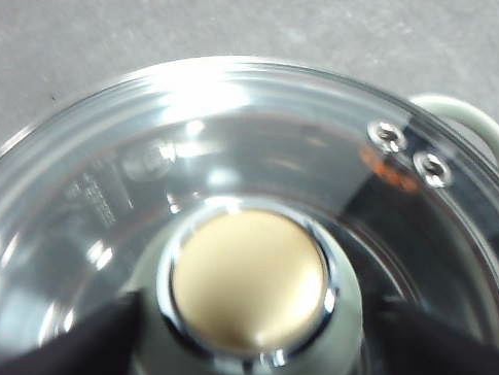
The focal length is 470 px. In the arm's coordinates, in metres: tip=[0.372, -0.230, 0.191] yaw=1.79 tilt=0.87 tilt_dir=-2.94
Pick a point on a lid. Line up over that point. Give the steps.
Lid: at (406, 215)
Where the gripper would land: (257, 301)
Error right in the image ≈ 0.071 m
Error up in the image ≈ 0.062 m
Image right, in the arm's axes = (cos(yaw), sin(yaw)) = (cos(1.79), sin(1.79)) = (-0.217, 0.976)
Image up, in the arm's axes = (-sin(yaw), cos(yaw)) = (-0.976, -0.217)
Move = error right × image right + error up × image up = 0.071 × (-0.217, 0.976) + 0.062 × (-0.976, -0.217) = (-0.076, 0.056) m
New position = tip + move = (0.372, -0.230) + (-0.076, 0.056) = (0.296, -0.174) m
Length of the move = √((-0.076)² + 0.056²) = 0.094 m
Lined up to begin with (within 0.02 m)? 0.094 ≥ 0.02, so no
